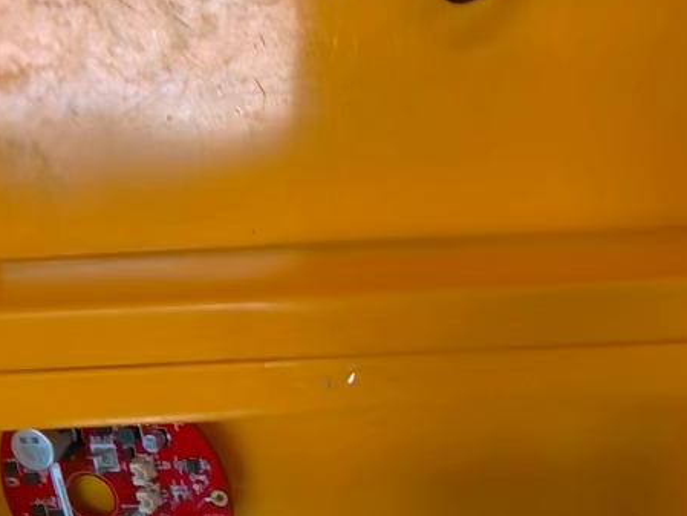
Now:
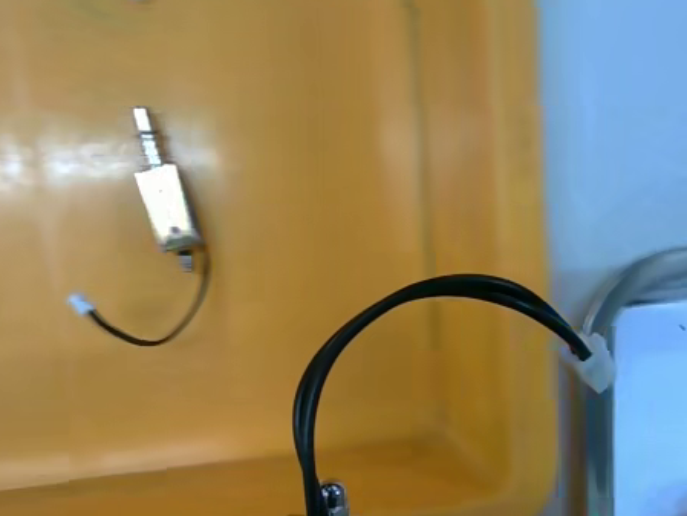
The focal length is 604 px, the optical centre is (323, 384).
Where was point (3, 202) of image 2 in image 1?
out of view
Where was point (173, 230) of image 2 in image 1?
out of view
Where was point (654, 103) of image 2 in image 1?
out of view
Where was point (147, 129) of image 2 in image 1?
out of view
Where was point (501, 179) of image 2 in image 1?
out of view
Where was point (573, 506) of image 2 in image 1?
out of view
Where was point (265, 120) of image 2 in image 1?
out of view
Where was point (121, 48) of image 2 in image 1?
out of view
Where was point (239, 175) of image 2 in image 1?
out of view
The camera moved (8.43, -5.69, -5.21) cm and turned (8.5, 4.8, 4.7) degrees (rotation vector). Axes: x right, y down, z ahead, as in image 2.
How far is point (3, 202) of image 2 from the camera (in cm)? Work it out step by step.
Same point in image 1: out of view, so can't triangulate
Depth ≈ 23.2 cm
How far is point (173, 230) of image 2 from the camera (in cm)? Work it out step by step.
Same point in image 1: out of view, so can't triangulate
Depth ≈ 22.5 cm
